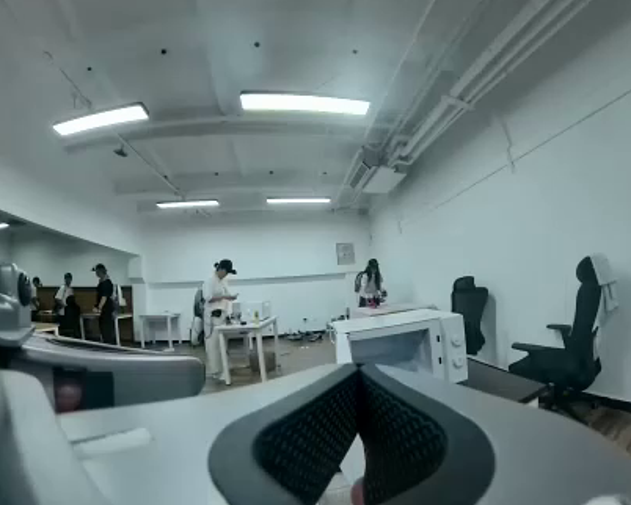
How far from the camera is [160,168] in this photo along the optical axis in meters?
4.099

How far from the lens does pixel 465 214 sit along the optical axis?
2426 mm

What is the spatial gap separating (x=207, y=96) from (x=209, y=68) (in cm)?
45.6

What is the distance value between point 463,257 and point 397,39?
102.72 inches

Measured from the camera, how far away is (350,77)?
8.111 ft

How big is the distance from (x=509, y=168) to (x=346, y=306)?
15.420 ft

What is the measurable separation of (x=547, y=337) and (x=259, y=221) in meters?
5.696

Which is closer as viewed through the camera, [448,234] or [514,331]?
[514,331]

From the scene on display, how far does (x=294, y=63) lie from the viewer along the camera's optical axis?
2326mm

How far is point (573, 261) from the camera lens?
1.138m

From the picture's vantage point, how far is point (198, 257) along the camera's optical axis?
18.199 ft

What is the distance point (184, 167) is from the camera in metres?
4.171

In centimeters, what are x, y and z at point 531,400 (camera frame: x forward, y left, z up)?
(46.4, -63.0, -46.5)

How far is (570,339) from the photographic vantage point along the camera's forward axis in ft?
2.821

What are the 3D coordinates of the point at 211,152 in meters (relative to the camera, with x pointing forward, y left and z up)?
(3.823, 1.804, 1.659)

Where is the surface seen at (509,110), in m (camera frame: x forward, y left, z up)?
(1.613, -1.814, 1.419)

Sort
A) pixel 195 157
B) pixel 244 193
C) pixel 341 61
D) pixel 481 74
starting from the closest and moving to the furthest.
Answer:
pixel 481 74 < pixel 341 61 < pixel 195 157 < pixel 244 193

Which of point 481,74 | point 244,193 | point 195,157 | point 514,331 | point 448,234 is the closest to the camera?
point 481,74

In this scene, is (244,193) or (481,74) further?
(244,193)

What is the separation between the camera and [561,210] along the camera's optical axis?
4.031 feet

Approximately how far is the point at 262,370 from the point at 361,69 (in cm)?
379.5

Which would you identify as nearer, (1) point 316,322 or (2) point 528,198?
(2) point 528,198

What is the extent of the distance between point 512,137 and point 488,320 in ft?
6.346
